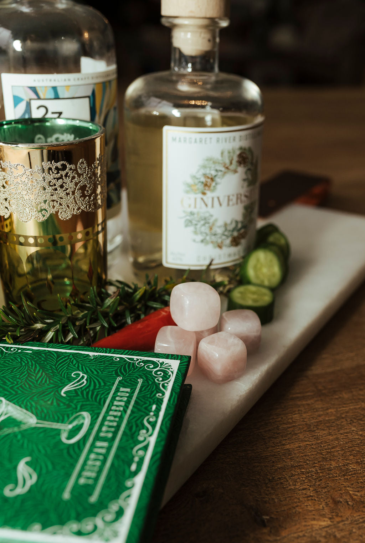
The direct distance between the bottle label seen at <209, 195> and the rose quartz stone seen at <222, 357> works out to 4 inches.
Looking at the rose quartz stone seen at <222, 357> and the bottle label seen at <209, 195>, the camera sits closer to the rose quartz stone.
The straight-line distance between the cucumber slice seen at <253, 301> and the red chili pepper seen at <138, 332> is 3 inches.
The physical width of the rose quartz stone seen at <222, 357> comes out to 1 inch.
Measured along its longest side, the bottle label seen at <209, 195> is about 3 inches.
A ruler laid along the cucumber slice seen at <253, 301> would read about 1 inch.
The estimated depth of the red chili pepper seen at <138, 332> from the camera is 16 inches.
